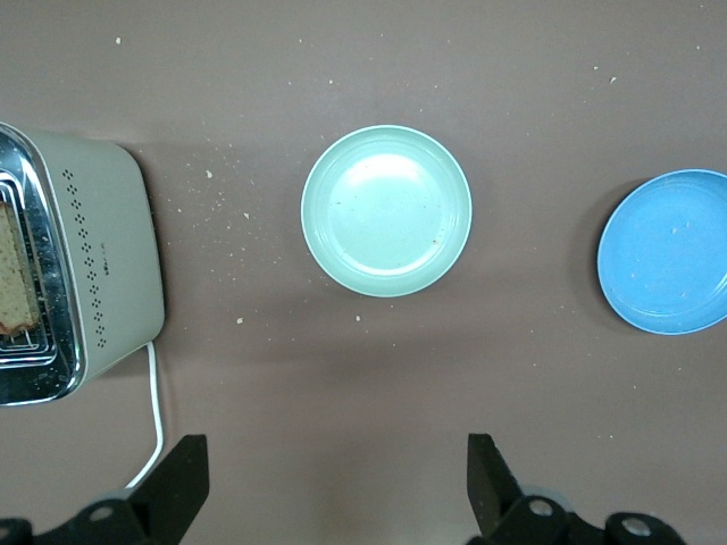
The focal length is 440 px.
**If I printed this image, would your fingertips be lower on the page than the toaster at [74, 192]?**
yes

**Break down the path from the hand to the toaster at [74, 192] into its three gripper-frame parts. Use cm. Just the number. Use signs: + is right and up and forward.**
(-25.2, 11.8, 23.7)

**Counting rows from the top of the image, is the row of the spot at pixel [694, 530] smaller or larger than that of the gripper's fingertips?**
larger

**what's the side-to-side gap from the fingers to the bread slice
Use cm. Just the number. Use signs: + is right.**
-27.7

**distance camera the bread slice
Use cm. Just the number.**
36.0

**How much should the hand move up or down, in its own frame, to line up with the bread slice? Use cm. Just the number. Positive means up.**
2.3

